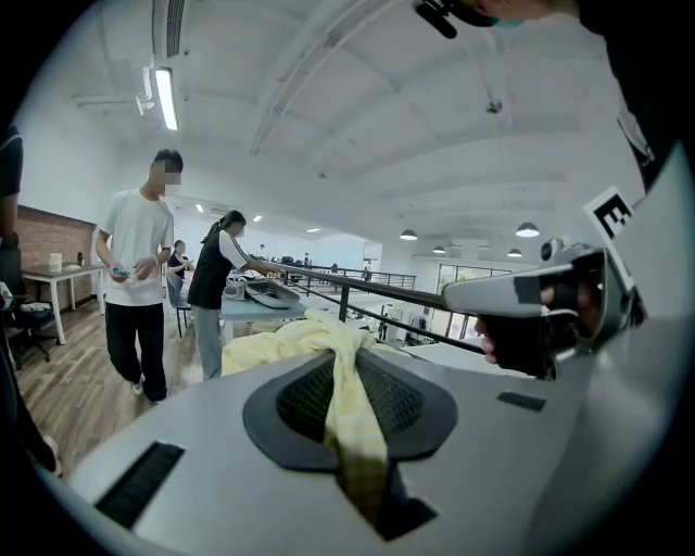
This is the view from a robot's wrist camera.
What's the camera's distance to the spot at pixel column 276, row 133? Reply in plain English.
The range from the camera to the spot at pixel column 276, row 133 is 232.9 cm.

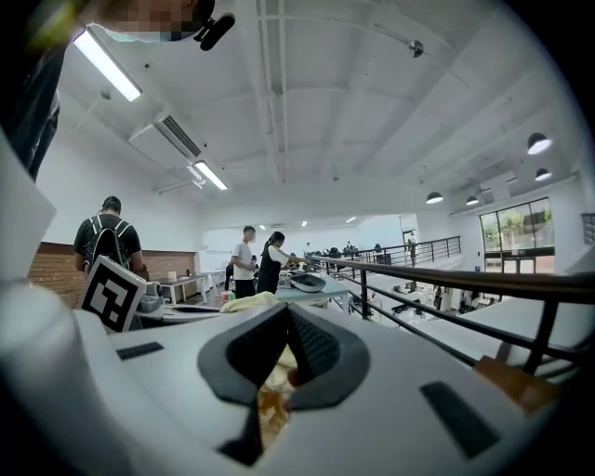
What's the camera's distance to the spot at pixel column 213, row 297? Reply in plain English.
The range from the camera to the spot at pixel column 213, row 297 is 356.2 cm.

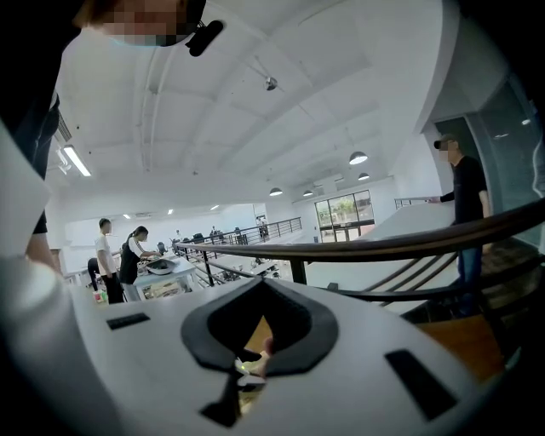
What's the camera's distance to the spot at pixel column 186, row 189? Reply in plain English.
The range from the camera to the spot at pixel column 186, row 189 is 382.0 cm.

